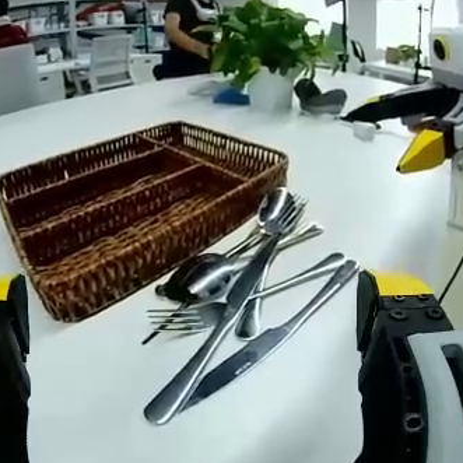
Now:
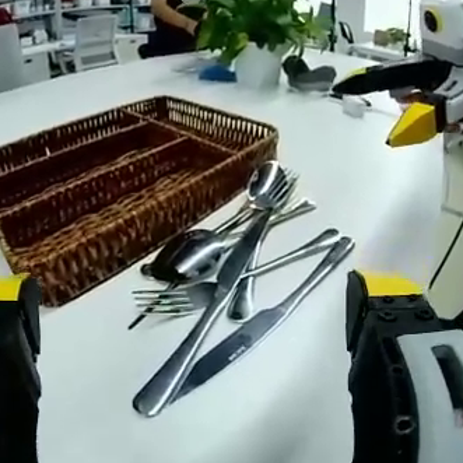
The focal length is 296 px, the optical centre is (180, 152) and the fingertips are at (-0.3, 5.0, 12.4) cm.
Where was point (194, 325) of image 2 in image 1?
[204, 341]
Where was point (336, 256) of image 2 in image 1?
[342, 277]
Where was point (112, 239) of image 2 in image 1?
[128, 261]
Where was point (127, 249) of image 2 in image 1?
[143, 271]
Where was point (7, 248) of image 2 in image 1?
[29, 267]
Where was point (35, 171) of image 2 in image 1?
[54, 193]
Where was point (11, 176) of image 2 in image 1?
[32, 198]
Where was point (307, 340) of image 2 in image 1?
[312, 357]
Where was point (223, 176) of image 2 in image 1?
[234, 203]
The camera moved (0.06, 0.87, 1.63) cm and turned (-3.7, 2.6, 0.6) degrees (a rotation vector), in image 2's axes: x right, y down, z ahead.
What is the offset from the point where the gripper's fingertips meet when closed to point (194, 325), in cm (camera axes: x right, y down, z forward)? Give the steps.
Match in image 1: (204, 341)
Lens distortion: too large to triangulate
Estimated depth ≈ 19.2 cm
Right of the camera ≈ 1.0 cm
Down from the camera ≈ 12.8 cm
Offset = (right, down, depth) - fingertips = (1.0, 12.8, 19.2) - (-0.3, 5.0, 12.4) = (1.3, 7.8, 6.8) cm
If I closed now, would that point be between the fingertips? no
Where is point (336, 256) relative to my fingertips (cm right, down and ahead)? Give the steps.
Match in image 1: (342, 277)
Lens distortion: too large to triangulate
Estimated depth ≈ 23.9 cm
Right of the camera ≈ 14.7 cm
Down from the camera ≈ 9.9 cm
Offset = (right, down, depth) - fingertips = (14.7, 9.9, 23.9) - (-0.3, 5.0, 12.4) = (15.0, 4.9, 11.5) cm
If I closed now, would that point be between the fingertips? no
